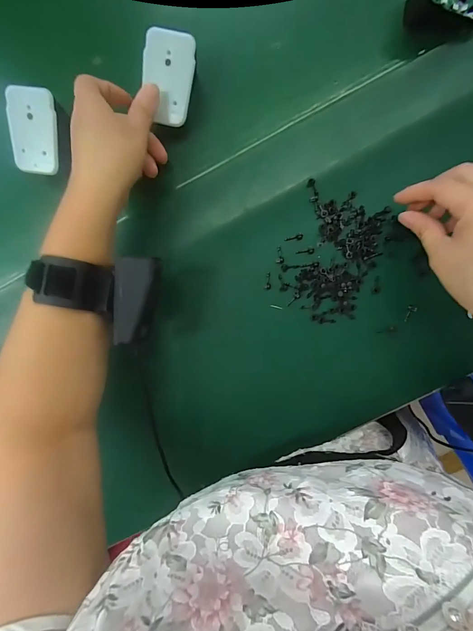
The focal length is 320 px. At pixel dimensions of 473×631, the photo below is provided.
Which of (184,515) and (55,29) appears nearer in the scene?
(184,515)

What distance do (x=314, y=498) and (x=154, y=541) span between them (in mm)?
96

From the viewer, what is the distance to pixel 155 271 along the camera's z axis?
24.4cm

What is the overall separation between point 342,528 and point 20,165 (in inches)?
15.22

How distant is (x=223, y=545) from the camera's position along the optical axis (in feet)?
0.593

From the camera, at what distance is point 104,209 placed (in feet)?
0.761

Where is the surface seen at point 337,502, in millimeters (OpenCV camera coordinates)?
(60, 111, 188)

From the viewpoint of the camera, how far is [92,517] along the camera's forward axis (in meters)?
0.214

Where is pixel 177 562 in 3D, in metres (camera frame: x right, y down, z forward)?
(-0.032, 0.133, 0.170)

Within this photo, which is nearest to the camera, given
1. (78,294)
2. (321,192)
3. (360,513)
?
(360,513)

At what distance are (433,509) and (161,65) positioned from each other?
1.243ft

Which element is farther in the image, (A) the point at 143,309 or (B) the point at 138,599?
(A) the point at 143,309

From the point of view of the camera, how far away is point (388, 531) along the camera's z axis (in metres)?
0.173

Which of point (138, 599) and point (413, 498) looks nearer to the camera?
point (138, 599)

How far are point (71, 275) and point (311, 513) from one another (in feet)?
0.714

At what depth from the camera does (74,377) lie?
0.766ft

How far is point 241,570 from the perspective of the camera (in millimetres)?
170

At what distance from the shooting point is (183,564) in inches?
6.71

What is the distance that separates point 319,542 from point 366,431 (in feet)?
0.601

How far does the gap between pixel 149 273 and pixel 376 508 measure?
21.2 cm

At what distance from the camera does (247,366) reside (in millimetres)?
334

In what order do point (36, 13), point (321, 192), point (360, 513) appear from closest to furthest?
point (360, 513) < point (321, 192) < point (36, 13)

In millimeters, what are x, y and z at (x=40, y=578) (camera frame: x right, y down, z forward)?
(-109, 147, 177)
